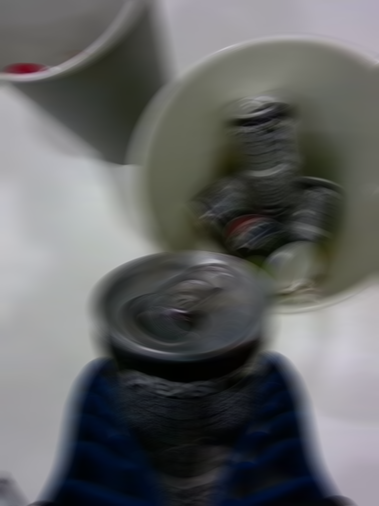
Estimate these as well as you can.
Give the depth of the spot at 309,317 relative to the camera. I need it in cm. 40.7 centimetres
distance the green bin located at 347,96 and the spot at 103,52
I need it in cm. 21.3 centimetres
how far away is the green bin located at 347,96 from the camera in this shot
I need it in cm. 25.3 centimetres
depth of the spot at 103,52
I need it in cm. 27.2 centimetres
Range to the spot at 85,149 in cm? 50.5 centimetres
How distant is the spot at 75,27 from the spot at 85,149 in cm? 16.3 centimetres
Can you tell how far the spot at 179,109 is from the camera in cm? 26.2 centimetres
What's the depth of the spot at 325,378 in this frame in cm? 39.1 centimetres
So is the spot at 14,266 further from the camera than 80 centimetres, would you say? nope
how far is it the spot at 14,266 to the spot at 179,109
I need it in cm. 38.0 centimetres
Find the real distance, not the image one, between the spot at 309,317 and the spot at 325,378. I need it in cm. 7.8 centimetres
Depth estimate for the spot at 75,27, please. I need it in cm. 40.7 centimetres
